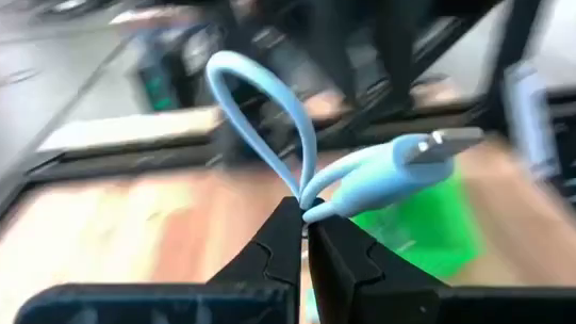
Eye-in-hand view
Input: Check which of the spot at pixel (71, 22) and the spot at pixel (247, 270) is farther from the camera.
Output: The spot at pixel (71, 22)
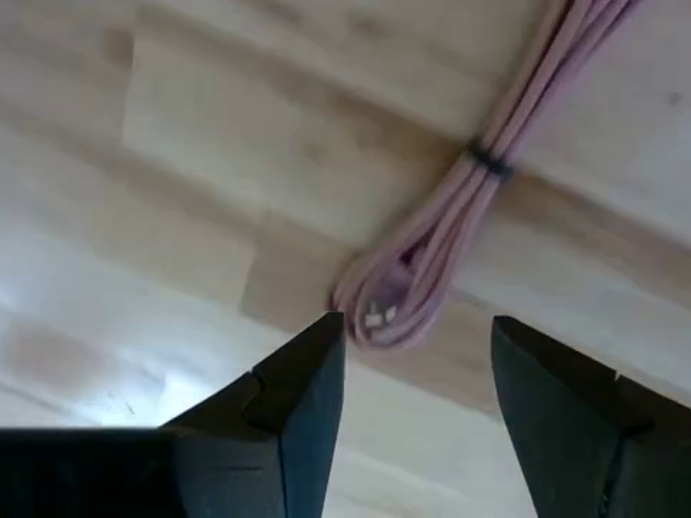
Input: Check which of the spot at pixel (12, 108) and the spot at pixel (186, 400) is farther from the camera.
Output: The spot at pixel (186, 400)
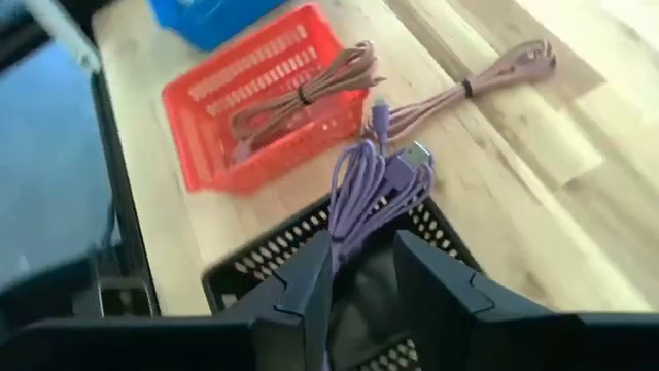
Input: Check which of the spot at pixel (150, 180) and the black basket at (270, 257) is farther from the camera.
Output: The spot at pixel (150, 180)
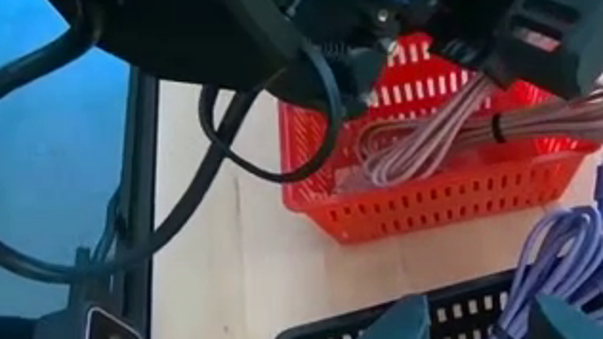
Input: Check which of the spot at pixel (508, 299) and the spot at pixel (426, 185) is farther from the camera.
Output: The spot at pixel (426, 185)
